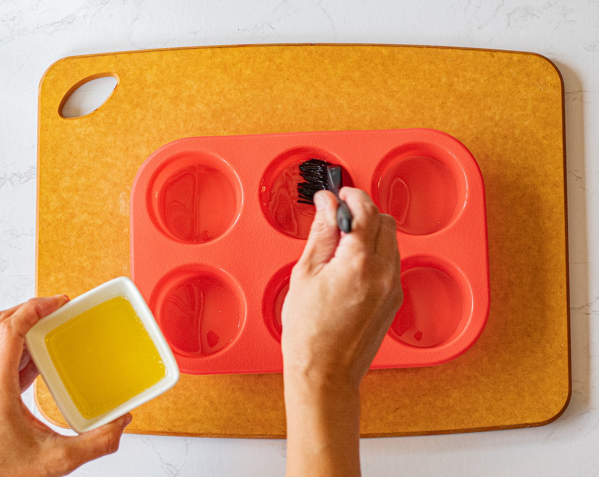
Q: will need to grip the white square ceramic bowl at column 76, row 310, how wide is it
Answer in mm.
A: 89
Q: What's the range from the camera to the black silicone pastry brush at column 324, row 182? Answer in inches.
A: 19.3
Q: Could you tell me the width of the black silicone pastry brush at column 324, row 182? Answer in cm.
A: 3.7
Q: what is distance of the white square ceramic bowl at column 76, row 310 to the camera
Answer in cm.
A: 45.2
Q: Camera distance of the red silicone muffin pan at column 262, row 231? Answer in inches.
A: 19.1
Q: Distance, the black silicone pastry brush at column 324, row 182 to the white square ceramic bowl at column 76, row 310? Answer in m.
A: 0.199
